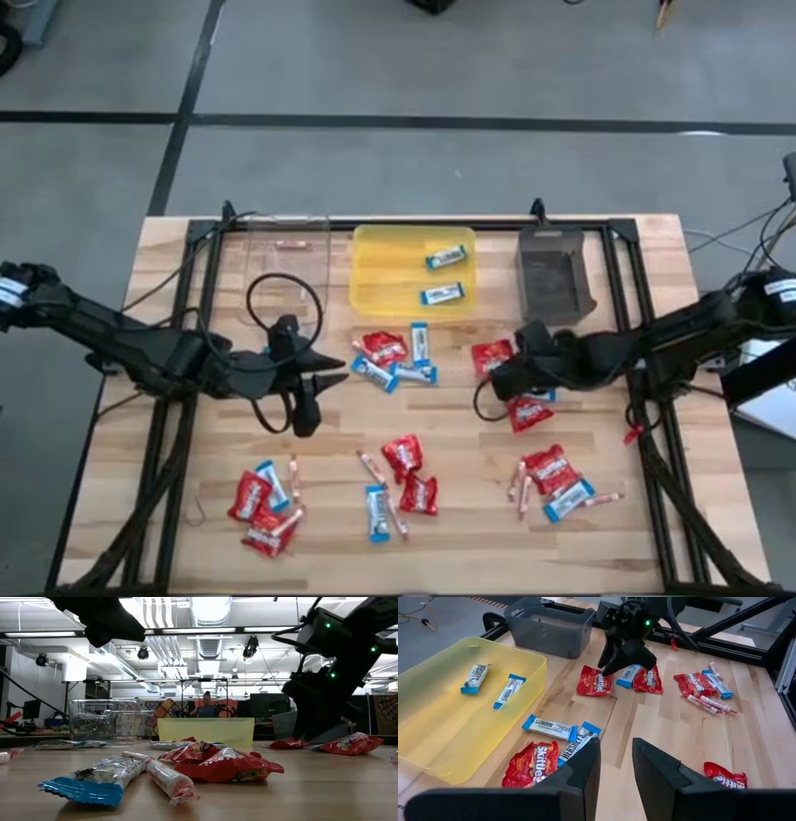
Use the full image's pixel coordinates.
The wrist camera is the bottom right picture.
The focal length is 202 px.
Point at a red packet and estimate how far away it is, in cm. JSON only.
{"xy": [530, 764], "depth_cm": 29.6}
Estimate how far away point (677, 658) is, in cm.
55.2
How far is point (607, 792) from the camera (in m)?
0.288
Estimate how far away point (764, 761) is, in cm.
34.8
